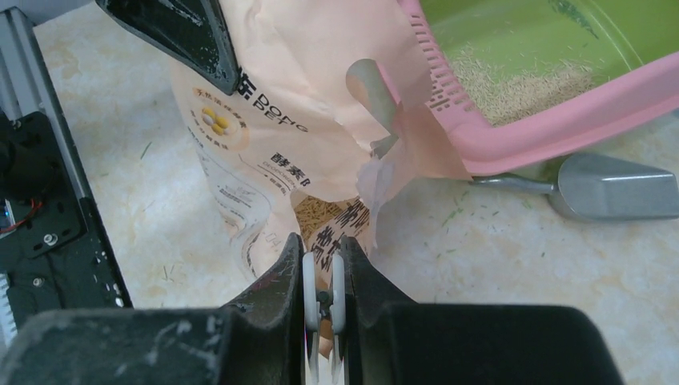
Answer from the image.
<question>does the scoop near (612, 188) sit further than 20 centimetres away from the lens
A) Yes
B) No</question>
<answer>A</answer>
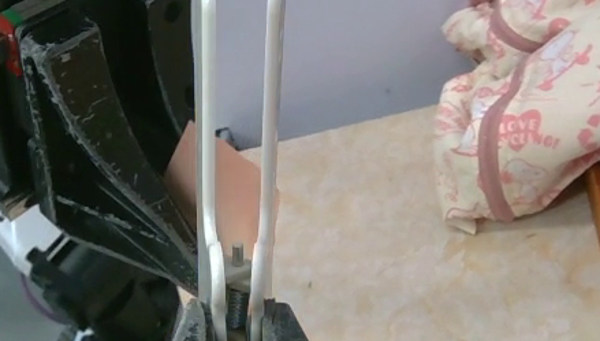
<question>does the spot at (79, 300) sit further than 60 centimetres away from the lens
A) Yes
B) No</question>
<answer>B</answer>
